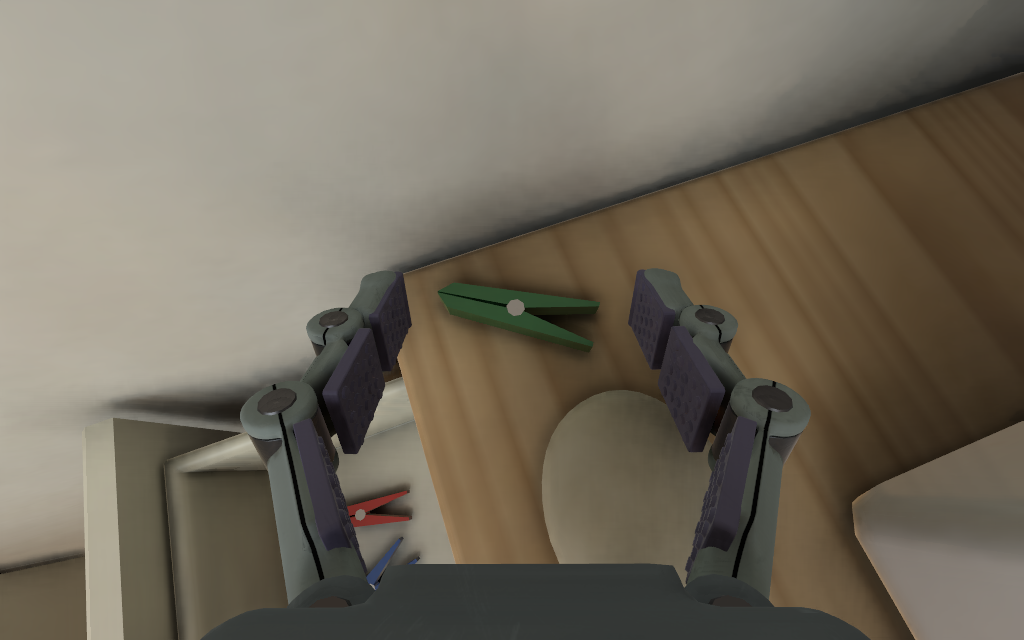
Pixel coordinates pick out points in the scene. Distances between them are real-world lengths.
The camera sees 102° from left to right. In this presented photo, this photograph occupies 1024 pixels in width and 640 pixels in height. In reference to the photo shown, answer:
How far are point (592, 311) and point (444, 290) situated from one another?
0.068 m

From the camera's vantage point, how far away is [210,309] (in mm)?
184

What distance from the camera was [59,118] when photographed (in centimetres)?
9.6

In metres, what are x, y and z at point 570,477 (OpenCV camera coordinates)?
(0.019, 0.051, 0.133)

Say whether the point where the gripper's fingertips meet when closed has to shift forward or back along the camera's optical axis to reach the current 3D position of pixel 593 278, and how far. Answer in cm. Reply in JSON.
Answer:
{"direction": "forward", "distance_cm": 5.9}

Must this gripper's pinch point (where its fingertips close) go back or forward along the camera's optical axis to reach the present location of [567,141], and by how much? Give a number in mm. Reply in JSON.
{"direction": "forward", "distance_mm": 26}

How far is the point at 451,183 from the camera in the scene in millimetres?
165

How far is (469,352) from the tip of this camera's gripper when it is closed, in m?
0.055

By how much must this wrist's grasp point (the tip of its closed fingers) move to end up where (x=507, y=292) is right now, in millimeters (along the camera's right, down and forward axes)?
(-5, -10, 46)

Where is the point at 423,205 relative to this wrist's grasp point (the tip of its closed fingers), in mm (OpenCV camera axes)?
(-39, -45, 31)

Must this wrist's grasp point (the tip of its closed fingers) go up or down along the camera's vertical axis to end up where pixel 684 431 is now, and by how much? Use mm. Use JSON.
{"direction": "down", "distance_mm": 31}

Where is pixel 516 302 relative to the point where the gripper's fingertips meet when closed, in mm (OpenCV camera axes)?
(-1, -6, 44)

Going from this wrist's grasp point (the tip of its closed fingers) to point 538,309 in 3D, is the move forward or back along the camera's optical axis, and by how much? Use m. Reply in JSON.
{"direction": "forward", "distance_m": 0.046}

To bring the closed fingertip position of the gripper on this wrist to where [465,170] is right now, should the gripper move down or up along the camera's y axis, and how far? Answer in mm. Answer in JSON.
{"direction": "up", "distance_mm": 56}

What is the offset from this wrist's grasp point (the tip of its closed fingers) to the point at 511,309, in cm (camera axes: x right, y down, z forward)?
(-0.3, -0.3, 4.3)

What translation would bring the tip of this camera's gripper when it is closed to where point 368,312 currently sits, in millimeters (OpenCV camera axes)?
(-44, 0, -19)

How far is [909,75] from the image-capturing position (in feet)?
0.701

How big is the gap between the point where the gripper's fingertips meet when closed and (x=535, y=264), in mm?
67
